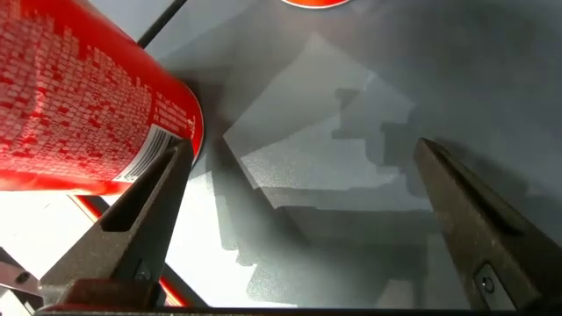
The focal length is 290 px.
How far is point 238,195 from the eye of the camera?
14.1cm

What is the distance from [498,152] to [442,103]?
0.109ft

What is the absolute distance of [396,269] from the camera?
129mm

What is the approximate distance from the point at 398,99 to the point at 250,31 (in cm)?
8.4

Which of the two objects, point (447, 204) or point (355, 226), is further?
point (355, 226)

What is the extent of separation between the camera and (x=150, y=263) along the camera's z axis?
0.084 metres

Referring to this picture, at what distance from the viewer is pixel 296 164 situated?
0.140 m

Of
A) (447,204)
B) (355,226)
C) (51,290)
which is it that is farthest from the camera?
(355,226)

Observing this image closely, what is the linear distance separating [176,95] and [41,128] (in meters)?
0.056

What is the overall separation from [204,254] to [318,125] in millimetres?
84

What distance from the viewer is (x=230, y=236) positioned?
0.139m

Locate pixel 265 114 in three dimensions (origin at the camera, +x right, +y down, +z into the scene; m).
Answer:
(-0.007, -0.023, 0.145)

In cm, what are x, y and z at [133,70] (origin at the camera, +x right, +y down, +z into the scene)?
(-4.8, -3.0, 9.4)

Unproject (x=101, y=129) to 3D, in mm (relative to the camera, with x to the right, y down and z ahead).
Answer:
(-53, -9, 86)

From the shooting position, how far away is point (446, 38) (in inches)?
5.58

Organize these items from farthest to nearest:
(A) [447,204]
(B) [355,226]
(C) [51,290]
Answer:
1. (B) [355,226]
2. (A) [447,204]
3. (C) [51,290]

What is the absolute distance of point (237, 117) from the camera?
147 mm

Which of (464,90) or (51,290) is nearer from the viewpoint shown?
(51,290)

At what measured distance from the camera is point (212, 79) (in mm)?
151

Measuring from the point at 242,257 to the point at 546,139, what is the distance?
0.490ft

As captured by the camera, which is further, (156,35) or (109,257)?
(156,35)

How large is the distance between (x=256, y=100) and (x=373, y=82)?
0.059 metres

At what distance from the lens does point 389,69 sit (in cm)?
14.2
